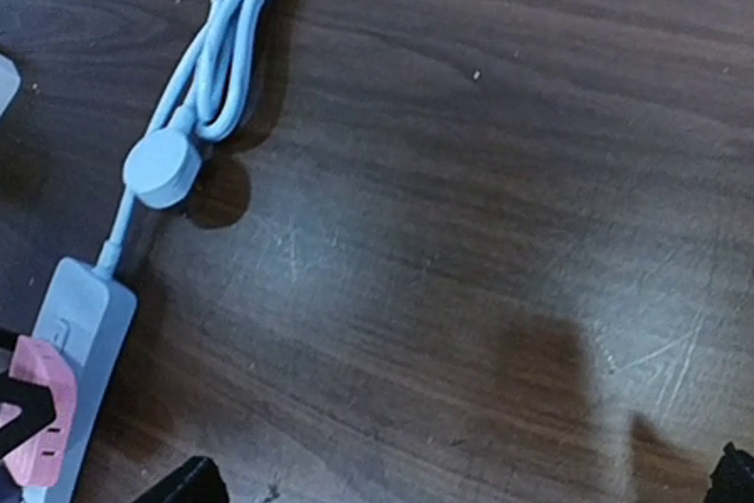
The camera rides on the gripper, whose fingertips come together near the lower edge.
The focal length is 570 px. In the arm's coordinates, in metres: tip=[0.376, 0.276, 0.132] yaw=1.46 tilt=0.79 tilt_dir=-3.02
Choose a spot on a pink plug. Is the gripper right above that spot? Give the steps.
Pink plug: pixel (37, 364)
Spot straight below the gripper: (542, 441)
Gap right in the picture ≈ -0.218 m
Gap up in the picture ≈ 0.019 m
Picture right, in the arm's axes = (cos(yaw), sin(yaw)) = (cos(1.46), sin(1.46)) = (0.111, 0.994)
Picture up, in the arm's axes = (-sin(yaw), cos(yaw)) = (-0.994, 0.111)
Move = gap right × picture right + gap up × picture up = -0.218 × (0.111, 0.994) + 0.019 × (-0.994, 0.111) = (-0.043, -0.215) m
Goal = tip + move = (0.376, 0.276) + (-0.043, -0.215) = (0.333, 0.061) m
Distance to move = √((-0.043)² + (-0.215)²) = 0.219 m
Lined up (within 0.02 m)? 0.219 ≥ 0.02, so no
